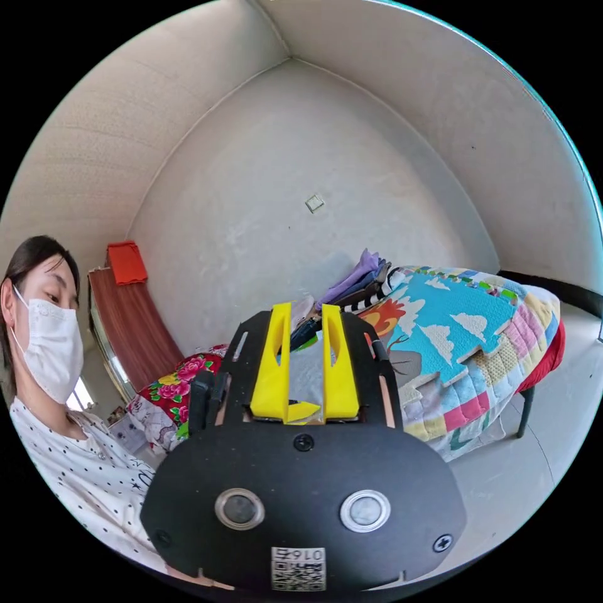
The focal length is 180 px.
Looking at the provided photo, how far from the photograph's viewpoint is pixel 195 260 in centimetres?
177.6

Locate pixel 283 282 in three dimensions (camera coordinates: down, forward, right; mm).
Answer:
(-238, 1669, -190)

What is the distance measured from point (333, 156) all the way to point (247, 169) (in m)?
0.871

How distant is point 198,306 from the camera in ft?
6.298

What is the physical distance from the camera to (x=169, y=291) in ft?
6.461

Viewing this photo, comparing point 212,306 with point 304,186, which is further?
point 212,306

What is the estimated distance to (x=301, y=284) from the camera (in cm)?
165.5

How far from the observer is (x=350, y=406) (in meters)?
0.060

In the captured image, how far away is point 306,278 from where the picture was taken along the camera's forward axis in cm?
163.5

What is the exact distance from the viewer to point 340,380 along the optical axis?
69 millimetres

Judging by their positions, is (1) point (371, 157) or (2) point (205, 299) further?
(2) point (205, 299)

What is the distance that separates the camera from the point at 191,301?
192.4 centimetres

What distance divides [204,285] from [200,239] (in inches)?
20.86

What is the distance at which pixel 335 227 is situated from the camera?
1502 millimetres

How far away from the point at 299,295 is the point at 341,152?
1.484 metres

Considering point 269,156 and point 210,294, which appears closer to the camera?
point 269,156

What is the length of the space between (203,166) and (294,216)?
133.6 cm

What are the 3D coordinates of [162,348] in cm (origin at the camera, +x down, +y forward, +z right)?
(56.9, 192.1, -192.8)

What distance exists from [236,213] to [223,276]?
67.3 cm

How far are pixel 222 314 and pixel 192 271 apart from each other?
2.092ft

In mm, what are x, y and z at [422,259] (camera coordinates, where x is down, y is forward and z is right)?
(-462, 1442, 1145)
